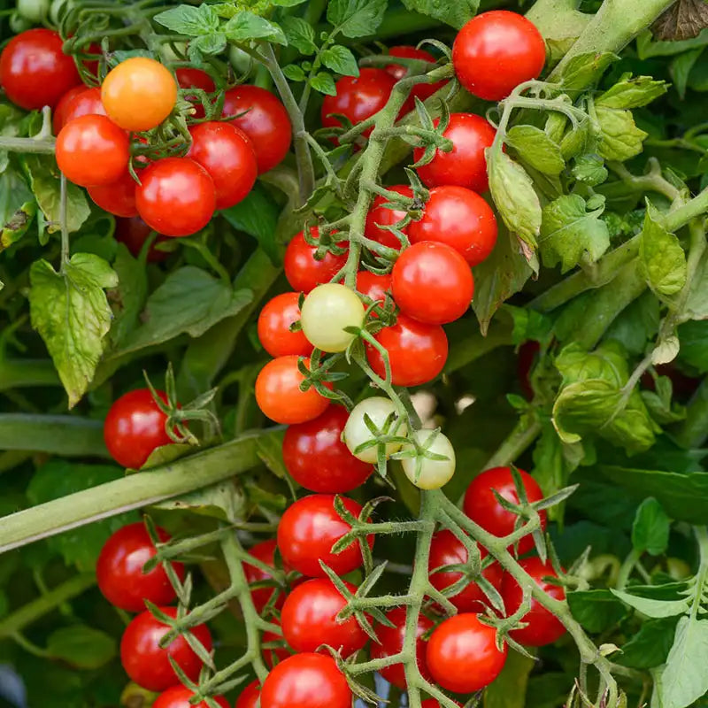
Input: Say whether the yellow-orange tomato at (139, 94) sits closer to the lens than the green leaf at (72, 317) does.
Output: Yes.
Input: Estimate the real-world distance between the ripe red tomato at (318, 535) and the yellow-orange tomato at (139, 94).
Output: 14.7 centimetres.
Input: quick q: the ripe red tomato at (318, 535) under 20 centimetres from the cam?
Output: No.
